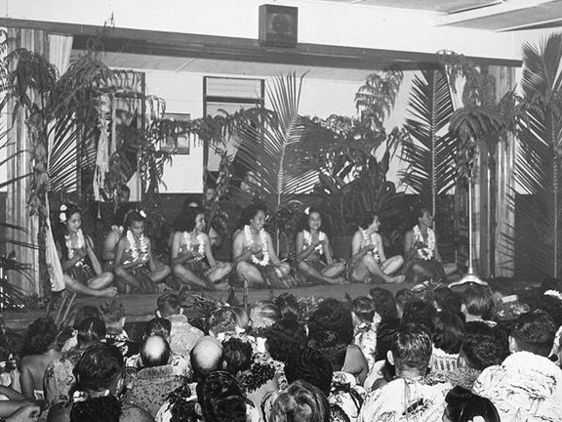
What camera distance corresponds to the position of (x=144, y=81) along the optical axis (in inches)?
450

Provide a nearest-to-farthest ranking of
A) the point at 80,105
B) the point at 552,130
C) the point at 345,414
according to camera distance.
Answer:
the point at 345,414 < the point at 80,105 < the point at 552,130

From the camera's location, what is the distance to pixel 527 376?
3.63m

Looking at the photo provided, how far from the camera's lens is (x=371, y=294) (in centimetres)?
635

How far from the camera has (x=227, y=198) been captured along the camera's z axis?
34.7ft

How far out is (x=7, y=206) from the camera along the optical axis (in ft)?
26.5

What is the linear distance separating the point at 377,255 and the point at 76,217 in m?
3.39

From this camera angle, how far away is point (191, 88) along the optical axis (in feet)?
38.6

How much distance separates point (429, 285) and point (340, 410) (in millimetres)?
5752

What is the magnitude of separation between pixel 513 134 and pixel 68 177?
5047mm

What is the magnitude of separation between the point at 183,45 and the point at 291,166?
177 cm

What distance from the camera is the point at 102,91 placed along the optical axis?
793 cm

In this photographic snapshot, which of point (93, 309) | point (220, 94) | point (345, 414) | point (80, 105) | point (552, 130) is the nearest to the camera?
point (345, 414)

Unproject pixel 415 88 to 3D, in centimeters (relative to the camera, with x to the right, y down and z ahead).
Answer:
(162, -148, 1072)

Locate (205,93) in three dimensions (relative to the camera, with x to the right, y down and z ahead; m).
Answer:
(-1.01, -1.57, 11.85)

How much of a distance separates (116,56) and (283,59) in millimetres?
2063

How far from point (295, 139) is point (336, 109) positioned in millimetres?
2805

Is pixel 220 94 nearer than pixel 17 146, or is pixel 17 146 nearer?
pixel 17 146

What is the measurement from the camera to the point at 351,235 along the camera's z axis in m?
10.2

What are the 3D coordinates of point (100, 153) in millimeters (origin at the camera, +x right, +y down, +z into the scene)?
(-1695, -537, 8355)

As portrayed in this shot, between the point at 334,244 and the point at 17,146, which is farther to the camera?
the point at 334,244

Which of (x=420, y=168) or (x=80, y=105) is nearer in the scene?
(x=80, y=105)

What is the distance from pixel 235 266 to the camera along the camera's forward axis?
9.17m
